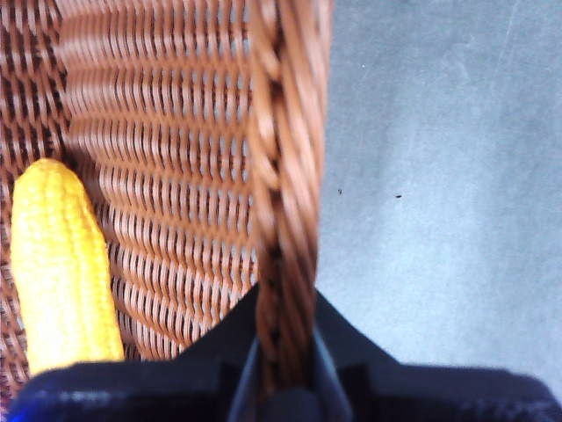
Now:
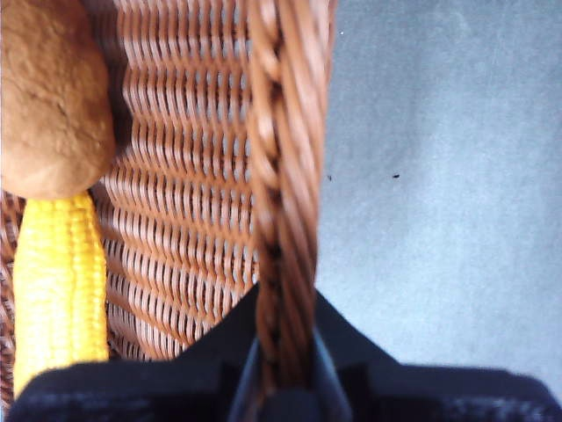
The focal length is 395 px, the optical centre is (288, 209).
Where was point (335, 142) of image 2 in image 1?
[348, 160]
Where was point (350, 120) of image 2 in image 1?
[363, 142]
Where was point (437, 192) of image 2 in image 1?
[433, 214]
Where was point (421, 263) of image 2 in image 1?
[414, 277]
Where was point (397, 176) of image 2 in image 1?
[399, 196]
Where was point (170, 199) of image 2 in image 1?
moved
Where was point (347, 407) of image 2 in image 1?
on the gripper
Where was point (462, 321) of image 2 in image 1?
[445, 332]
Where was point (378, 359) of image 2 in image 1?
on the gripper
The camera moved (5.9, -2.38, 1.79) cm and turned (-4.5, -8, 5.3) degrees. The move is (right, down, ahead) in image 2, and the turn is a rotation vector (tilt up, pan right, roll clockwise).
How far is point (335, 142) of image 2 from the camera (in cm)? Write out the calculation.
In image 1: (348, 160)
Lens distortion: small
With the camera's turn undone = (348, 160) rotated by (4.5, 8, -5.3) degrees = (401, 118)
Parallax in x = 401 - 335 = 66 px
Pixels from centre = 401 - 288 = 113 px
Depth = (focal length * move right - pixels from centre * move ahead) / parallax = (395 * 5.9 - 113 * 1.79) / 66 = (2330.5 - 202.27) / 66 = 2128.23 / 66 = 32.2 cm
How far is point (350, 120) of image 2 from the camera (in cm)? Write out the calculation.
In image 1: (363, 142)
Lens distortion: small
With the camera's turn undone = (363, 142) rotated by (4.5, 8, -5.3) degrees = (415, 97)
Parallax in x = 415 - 350 = 65 px
Pixels from centre = 415 - 288 = 127 px
Depth = (focal length * move right - pixels from centre * move ahead) / parallax = (395 * 5.9 - 127 * 1.79) / 65 = (2330.5 - 227.33) / 65 = 2103.17 / 65 = 32.4 cm
